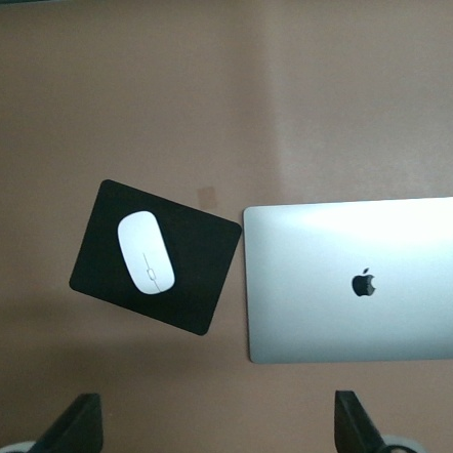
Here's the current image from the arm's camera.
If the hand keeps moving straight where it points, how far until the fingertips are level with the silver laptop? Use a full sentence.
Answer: Depth-wise, along the approach, the silver laptop lies in front of the fingers by 0.358 metres.
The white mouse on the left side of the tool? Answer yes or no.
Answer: yes
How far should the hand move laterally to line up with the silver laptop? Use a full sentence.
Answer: I need to move sideways to line up with the silver laptop, and the move is 0.157 metres to the right.
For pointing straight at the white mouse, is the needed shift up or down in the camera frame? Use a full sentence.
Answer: The gripper, to aim squarely at the white mouse, must move in the image up.
